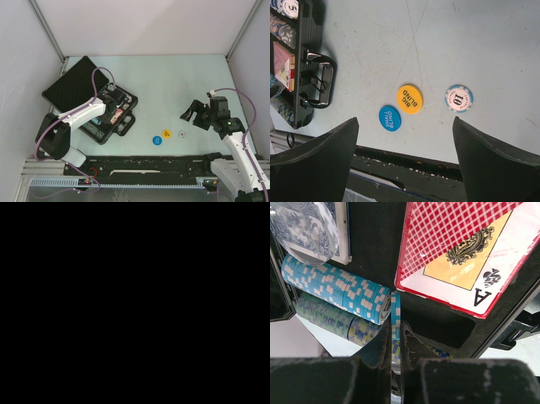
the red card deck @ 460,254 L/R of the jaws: right
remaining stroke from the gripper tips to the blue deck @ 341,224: 3.6cm
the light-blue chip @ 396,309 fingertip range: 1.8cm
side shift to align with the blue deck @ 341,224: left: 3.7cm
